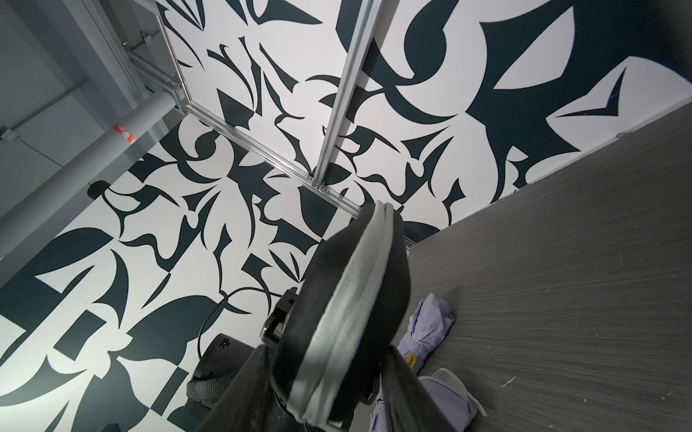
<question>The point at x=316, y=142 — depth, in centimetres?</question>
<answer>72.6</answer>
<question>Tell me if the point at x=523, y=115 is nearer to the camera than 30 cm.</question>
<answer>no</answer>
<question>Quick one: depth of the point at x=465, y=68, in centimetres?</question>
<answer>40.3</answer>
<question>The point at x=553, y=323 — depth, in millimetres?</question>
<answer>299</answer>
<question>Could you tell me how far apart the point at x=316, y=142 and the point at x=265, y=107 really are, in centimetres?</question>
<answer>17.7</answer>
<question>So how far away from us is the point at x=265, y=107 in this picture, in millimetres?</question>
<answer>718</answer>
